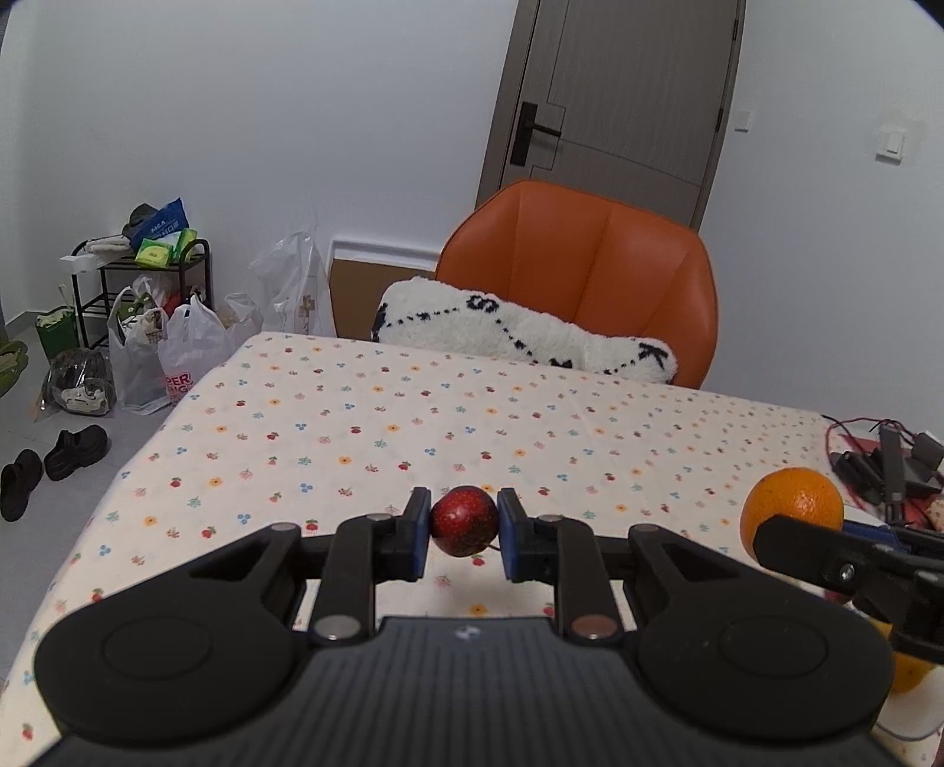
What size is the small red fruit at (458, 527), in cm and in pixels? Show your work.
True size ≈ 2.3 cm
Opposite edges: (438, 545), (491, 498)
Size in the image = √((491 - 438)² + (545 - 498)²) = 71 px
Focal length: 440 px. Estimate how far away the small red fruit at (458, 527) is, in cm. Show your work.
Depth = focal length × true size / size in the image = 440 × 2.3 / 71 = 14.3 cm
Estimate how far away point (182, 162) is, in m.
1.257
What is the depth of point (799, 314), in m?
0.982
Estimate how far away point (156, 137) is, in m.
1.176
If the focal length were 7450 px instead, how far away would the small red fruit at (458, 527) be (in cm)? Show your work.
Depth = focal length × true size / size in the image = 7450 × 2.3 / 71 = 241.3 cm
